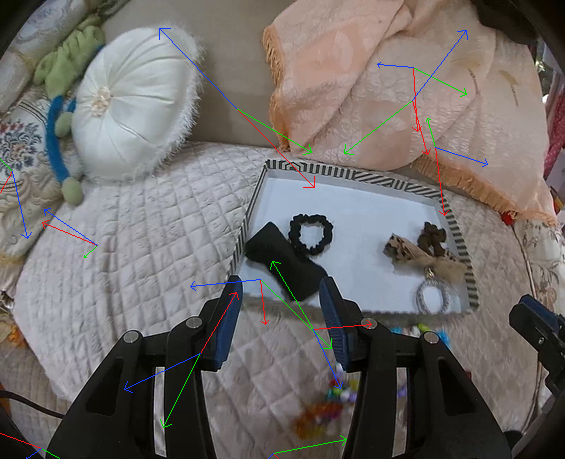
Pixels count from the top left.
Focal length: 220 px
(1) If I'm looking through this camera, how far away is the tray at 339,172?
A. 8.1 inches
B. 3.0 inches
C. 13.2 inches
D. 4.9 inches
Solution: C.
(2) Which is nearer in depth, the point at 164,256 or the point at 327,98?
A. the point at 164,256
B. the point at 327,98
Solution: A.
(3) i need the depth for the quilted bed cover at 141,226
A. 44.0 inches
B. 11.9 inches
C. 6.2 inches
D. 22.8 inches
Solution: B.
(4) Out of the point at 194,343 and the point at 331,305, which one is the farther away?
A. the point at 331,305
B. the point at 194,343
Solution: A.
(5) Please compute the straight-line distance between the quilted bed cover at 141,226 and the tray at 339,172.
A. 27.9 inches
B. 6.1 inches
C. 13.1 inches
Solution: C.
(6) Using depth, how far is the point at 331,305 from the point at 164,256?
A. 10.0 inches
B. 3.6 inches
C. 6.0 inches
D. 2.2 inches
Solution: A.
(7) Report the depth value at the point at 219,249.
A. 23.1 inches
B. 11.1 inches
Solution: B.
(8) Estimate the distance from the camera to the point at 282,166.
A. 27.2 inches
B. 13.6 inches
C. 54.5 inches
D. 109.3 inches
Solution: B.
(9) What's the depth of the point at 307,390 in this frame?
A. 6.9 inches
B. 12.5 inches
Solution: A.
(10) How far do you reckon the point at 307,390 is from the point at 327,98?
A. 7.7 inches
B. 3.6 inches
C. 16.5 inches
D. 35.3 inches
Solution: C.
